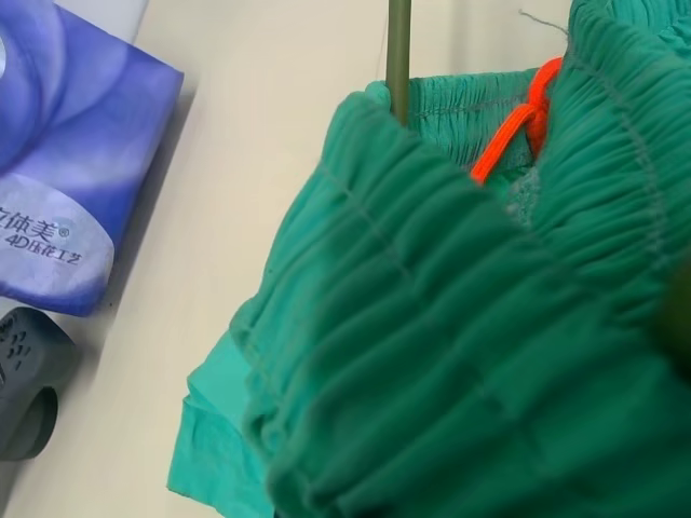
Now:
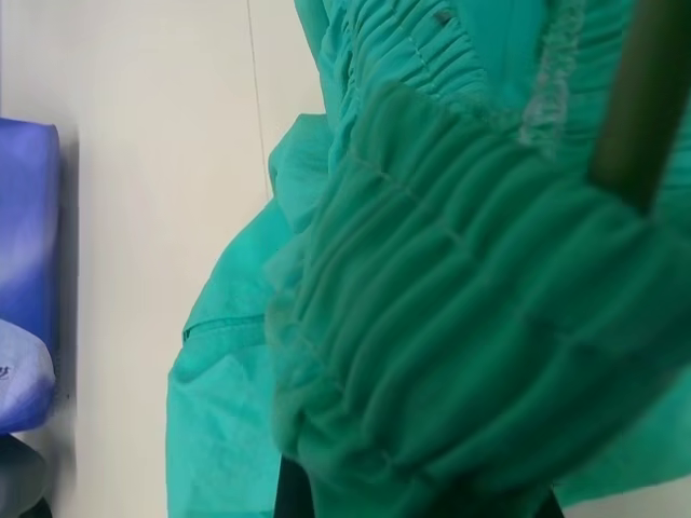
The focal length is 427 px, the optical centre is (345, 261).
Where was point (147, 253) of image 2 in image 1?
[226, 196]
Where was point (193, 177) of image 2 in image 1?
[290, 143]
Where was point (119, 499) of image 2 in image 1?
[127, 404]
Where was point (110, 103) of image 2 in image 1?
[232, 70]
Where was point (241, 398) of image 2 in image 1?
hidden
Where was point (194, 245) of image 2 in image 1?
[273, 198]
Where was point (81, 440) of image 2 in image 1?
[108, 346]
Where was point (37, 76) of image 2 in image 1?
[172, 36]
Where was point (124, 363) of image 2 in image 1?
[173, 285]
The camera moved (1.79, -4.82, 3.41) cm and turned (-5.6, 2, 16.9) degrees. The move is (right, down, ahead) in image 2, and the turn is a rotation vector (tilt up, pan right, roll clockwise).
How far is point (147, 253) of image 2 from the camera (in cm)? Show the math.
Match in image 1: (226, 196)
Lens distortion: small
Without the rotation = (226, 196) rotated by (5.6, -2, -16.9) degrees = (188, 193)
Shift in y = 193 - 253 = -60 px
Pixels from centre = 193 - 261 = -68 px
Depth = (focal length · move down - pixels from centre · move ahead) / shift = (427 · (-4.82) - (-68) · 3.41) / (-60) = (-2058.14 - (-231.88)) / (-60) = -1826.26 / (-60) = 30.4 cm
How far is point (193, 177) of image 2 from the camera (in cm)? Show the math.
Match in image 1: (290, 143)
Lens distortion: small
Without the rotation = (290, 143) rotated by (5.6, -2, -16.9) degrees = (234, 121)
Shift in y = 121 - 177 = -56 px
Pixels from centre = 121 - 261 = -140 px
Depth = (focal length · move down - pixels from centre · move ahead) / shift = (427 · (-4.82) - (-140) · 3.41) / (-56) = (-2058.14 - (-477.4)) / (-56) = -1580.74 / (-56) = 28.2 cm
